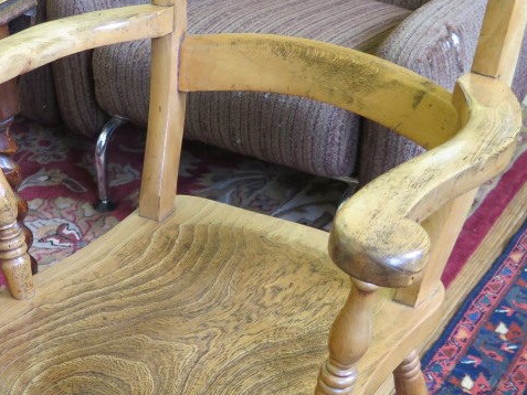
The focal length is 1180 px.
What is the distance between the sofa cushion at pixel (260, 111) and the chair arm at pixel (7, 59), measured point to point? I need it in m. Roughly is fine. approximately 1.0 meters
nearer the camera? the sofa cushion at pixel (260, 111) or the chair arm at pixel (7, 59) the chair arm
